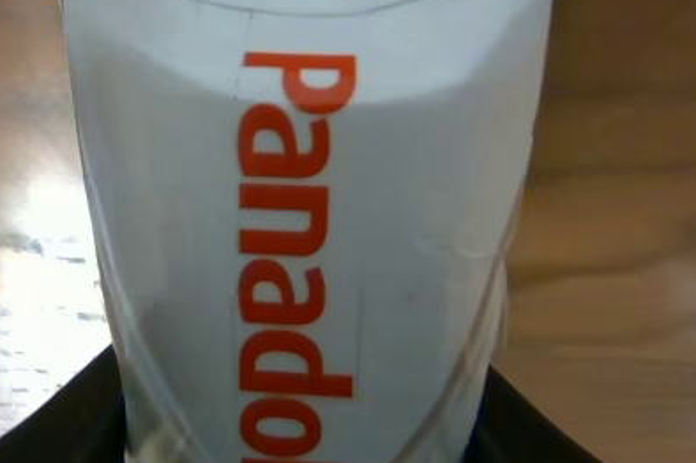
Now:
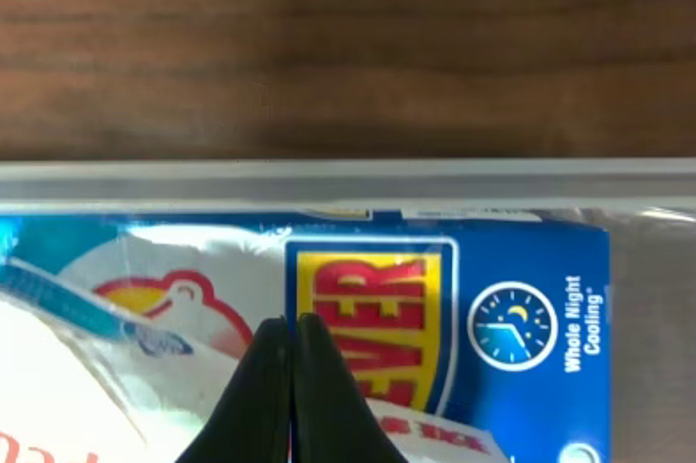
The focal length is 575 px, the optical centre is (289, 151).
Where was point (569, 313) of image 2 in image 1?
out of view
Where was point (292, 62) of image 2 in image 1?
out of view
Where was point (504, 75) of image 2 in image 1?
out of view
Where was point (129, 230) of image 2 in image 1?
out of view
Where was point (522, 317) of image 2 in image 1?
out of view
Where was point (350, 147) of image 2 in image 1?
out of view
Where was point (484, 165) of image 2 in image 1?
out of view
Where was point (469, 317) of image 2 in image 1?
out of view
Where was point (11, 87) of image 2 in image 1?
out of view
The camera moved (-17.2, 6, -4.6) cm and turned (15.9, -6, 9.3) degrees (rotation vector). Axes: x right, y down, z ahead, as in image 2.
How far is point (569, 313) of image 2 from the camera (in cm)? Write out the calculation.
Match in image 1: out of view, so can't triangulate
Depth by eye ≈ 13.5 cm
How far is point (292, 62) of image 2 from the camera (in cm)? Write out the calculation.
Match in image 1: out of view, so can't triangulate
Depth by eye ≈ 16.7 cm
